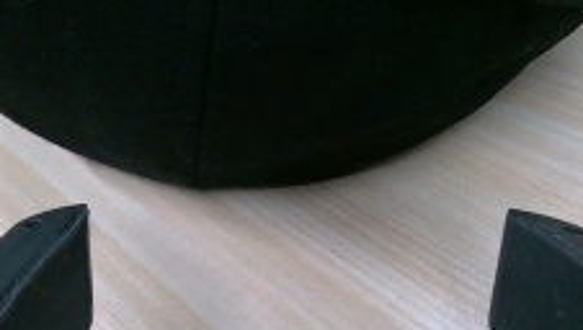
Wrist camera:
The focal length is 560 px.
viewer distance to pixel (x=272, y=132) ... 13.0 centimetres
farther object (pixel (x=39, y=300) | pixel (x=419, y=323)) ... Pixel (x=419, y=323)
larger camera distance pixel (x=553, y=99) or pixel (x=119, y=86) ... Pixel (x=553, y=99)
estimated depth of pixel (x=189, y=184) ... 14.8 centimetres
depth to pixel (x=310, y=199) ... 14.9 centimetres
